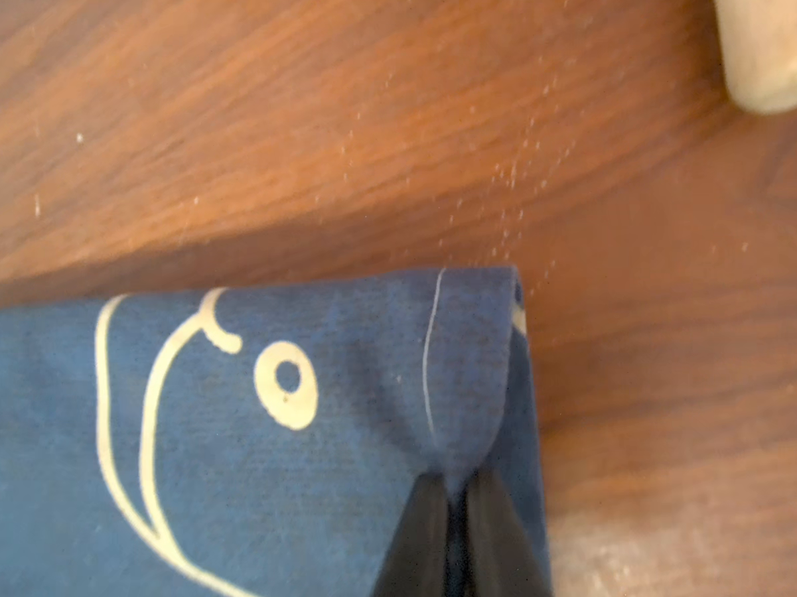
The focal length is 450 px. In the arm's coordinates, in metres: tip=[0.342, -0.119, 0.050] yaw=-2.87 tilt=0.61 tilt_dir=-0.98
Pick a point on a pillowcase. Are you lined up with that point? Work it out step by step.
Pillowcase: at (56, 430)
Where the gripper would land if it went straight down: (450, 500)
Gap right in the image ≈ -0.126 m
Gap up in the image ≈ 0.001 m
Image right, in the arm's axes = (cos(yaw), sin(yaw)) = (cos(-2.87), sin(-2.87)) = (-0.963, -0.268)
Image up, in the arm's axes = (-sin(yaw), cos(yaw)) = (0.268, -0.963)
Move = gap right * image right + gap up * image up = -0.126 * (-0.963, -0.268) + 0.001 * (0.268, -0.963) = (0.122, 0.033) m
Goal = tip + move = (0.342, -0.119) + (0.122, 0.033) = (0.464, -0.086) m
Length of the move = sqrt(0.122^2 + 0.033^2) = 0.126 m
Lined up (within 0.02 m)? 0.126 >= 0.02, so no
